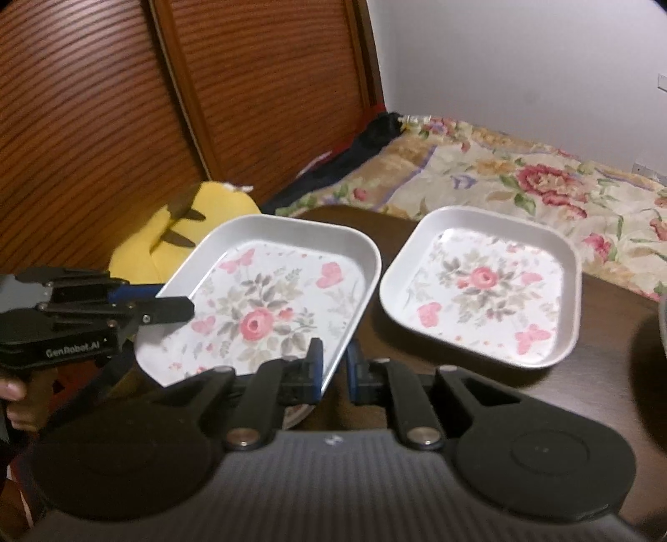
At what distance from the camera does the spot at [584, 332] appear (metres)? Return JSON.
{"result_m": 0.176}

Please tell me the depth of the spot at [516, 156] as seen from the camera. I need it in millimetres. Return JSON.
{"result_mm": 936}

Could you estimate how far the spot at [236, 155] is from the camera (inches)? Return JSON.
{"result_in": 29.2}

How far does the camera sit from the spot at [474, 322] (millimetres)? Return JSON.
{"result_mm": 208}

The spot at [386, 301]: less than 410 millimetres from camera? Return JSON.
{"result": true}

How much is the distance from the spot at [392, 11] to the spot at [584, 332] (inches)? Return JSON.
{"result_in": 76.9}

